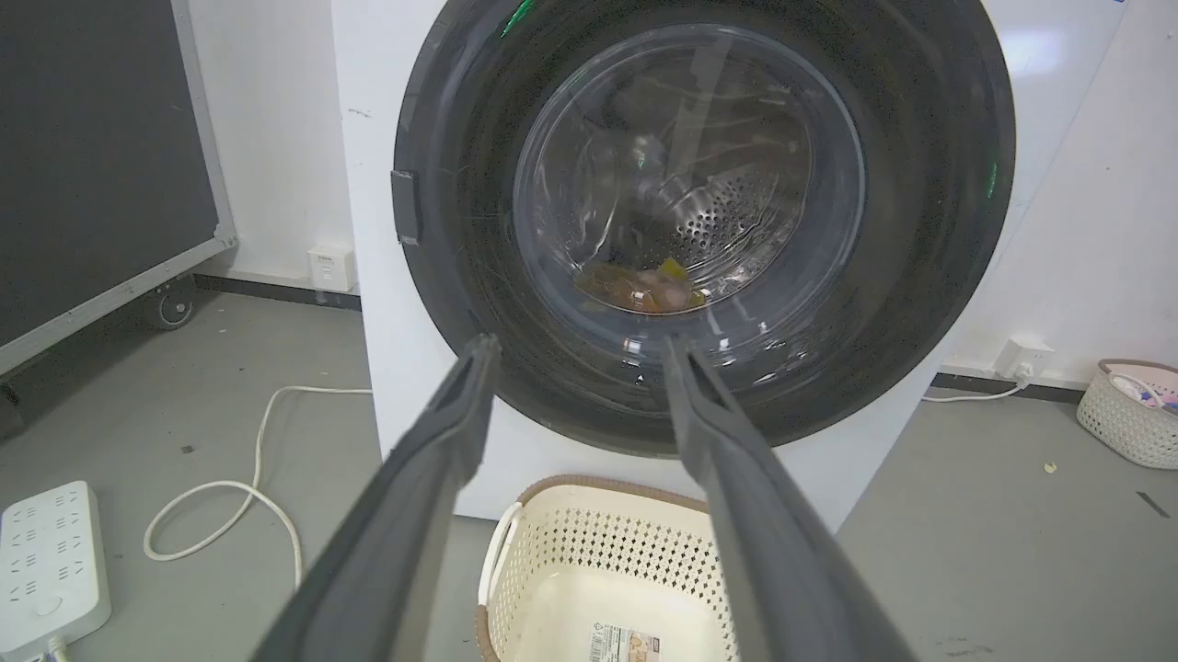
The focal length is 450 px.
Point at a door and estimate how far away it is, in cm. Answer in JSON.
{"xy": [921, 184], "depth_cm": 34.7}
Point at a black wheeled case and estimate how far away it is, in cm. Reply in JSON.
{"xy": [91, 157], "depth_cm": 70.7}
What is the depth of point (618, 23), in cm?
33.2
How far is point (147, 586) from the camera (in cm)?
52.9
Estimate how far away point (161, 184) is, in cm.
85.0
